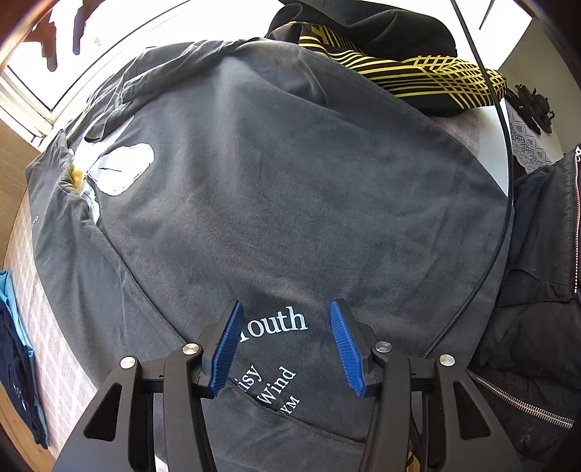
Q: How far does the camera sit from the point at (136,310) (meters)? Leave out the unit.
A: 0.312
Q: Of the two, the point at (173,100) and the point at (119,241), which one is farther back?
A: point at (173,100)
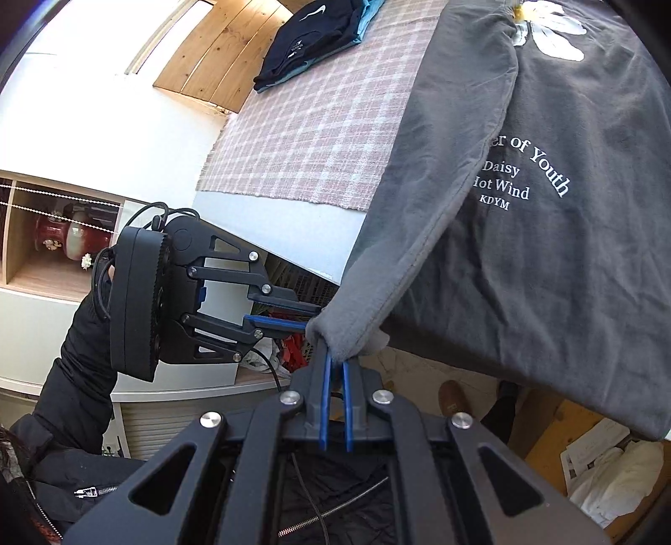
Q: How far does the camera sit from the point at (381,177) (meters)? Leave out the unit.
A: 0.228
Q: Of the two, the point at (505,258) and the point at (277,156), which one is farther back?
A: point at (277,156)
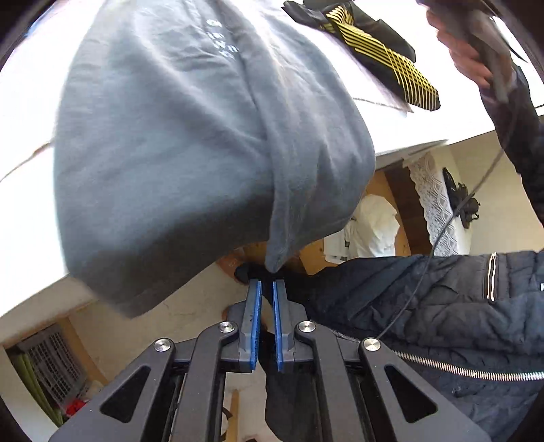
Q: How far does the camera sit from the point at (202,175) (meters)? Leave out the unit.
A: 0.094
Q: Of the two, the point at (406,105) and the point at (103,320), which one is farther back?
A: point at (103,320)
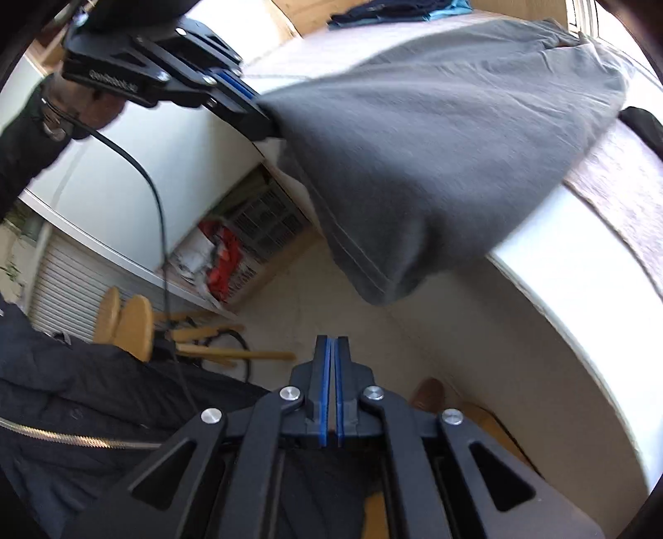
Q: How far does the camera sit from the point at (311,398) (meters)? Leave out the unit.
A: 0.075
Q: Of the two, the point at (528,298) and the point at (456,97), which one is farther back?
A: point at (456,97)
